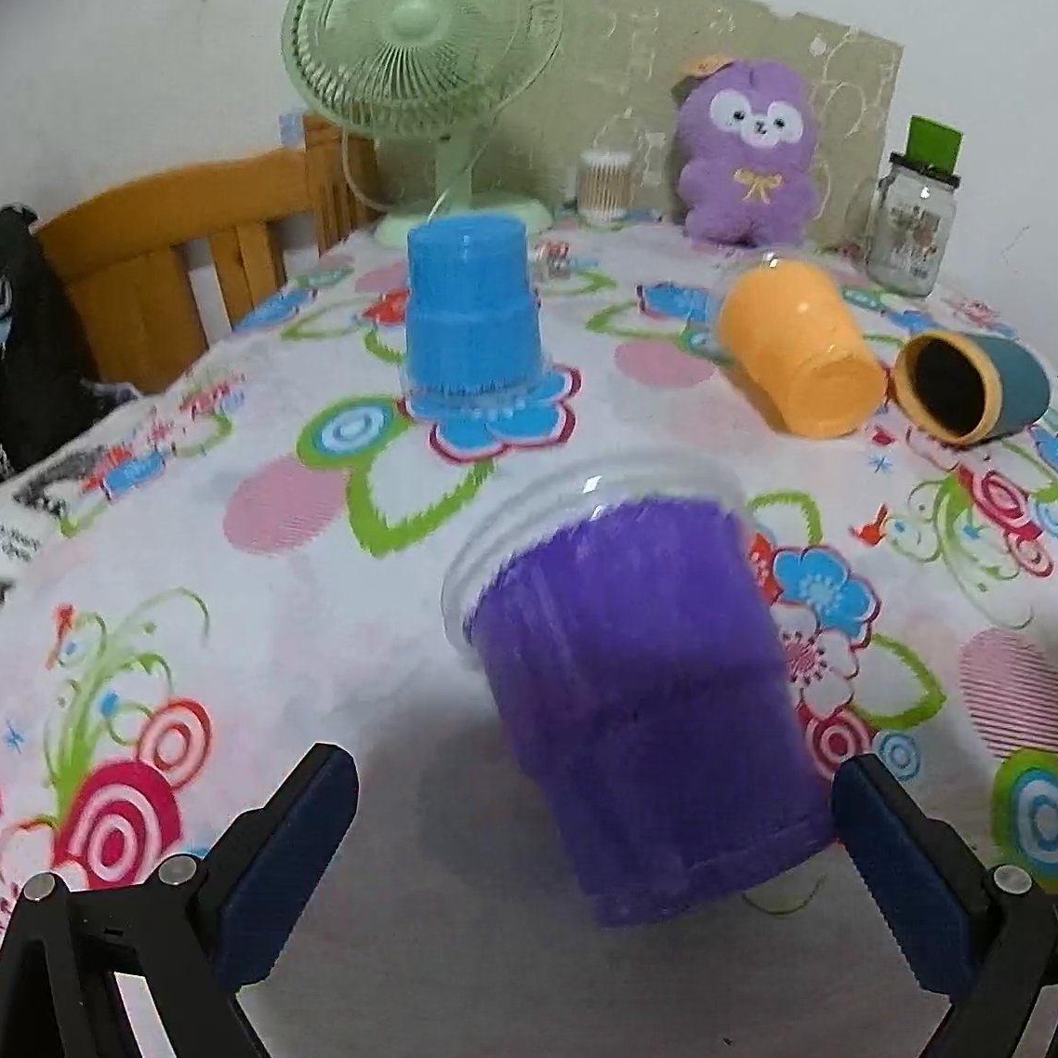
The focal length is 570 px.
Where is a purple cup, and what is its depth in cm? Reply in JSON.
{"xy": [608, 605], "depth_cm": 10.0}
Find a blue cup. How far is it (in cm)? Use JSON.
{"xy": [473, 341], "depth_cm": 23.0}
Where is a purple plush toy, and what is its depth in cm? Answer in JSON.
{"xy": [747, 131], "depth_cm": 39.3}
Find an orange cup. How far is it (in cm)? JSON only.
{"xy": [788, 329], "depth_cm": 22.7}
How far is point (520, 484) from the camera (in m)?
0.218
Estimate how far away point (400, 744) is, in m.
0.147
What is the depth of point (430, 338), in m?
0.230
